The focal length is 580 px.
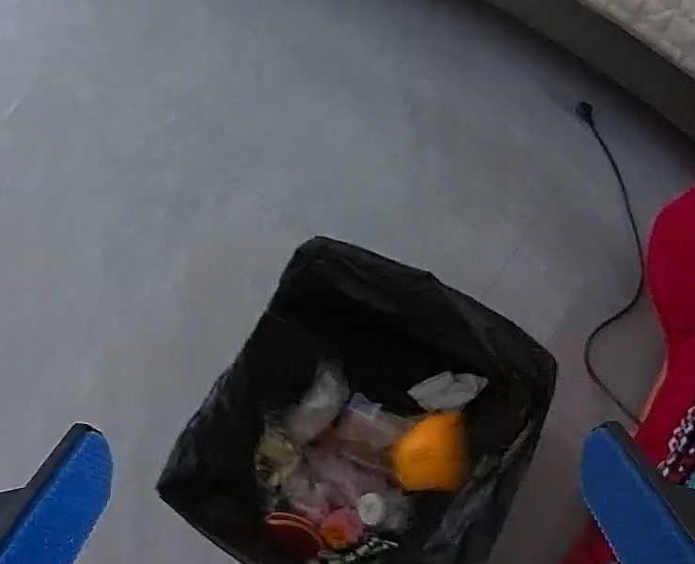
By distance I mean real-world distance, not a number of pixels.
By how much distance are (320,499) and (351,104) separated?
2.148 feet

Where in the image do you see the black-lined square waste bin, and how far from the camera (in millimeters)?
(521, 347), 581 millimeters

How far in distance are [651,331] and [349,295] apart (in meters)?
0.519

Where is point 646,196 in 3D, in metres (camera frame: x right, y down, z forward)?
(0.535, -0.153, 0.939)

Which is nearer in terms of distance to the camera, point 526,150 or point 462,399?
point 462,399

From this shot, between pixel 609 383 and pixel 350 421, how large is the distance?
0.401 meters

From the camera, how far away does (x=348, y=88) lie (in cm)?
100.3

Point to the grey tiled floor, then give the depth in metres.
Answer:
[17,210], 0.884 metres

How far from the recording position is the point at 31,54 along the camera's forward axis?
102.8 cm

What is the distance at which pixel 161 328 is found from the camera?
81.9cm

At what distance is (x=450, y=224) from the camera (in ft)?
2.970

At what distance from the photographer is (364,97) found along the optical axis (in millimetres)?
996

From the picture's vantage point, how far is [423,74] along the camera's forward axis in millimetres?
1022

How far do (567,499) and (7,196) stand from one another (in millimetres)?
1028

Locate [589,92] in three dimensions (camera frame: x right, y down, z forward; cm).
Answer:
(47.0, -36.9, 102.3)

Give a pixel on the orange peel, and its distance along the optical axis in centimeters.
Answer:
(430, 451), 68.9 centimeters

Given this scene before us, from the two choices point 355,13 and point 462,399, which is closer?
point 462,399

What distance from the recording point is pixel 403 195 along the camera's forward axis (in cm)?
92.1

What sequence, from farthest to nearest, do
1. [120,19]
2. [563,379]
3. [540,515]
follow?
[120,19]
[563,379]
[540,515]

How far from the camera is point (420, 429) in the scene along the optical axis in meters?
0.704
